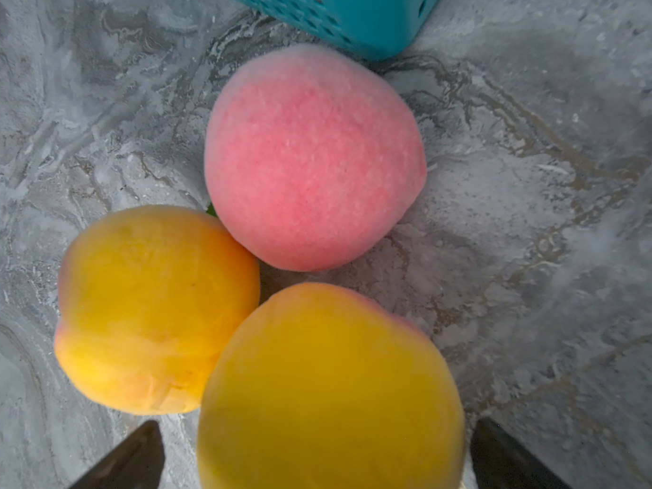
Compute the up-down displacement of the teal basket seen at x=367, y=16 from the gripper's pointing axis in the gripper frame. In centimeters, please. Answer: up: 11.0
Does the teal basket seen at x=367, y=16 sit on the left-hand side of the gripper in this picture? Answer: no
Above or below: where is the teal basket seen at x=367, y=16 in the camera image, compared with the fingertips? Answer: above
